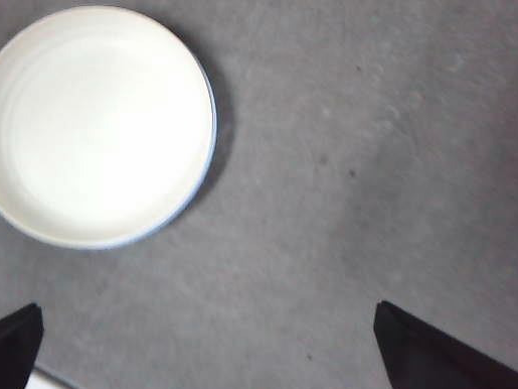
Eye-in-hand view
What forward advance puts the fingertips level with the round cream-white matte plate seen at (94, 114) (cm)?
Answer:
I'd say 29.2 cm.
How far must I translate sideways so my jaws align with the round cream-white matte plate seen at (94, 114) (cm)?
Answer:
My estimate is 9.9 cm to the left.
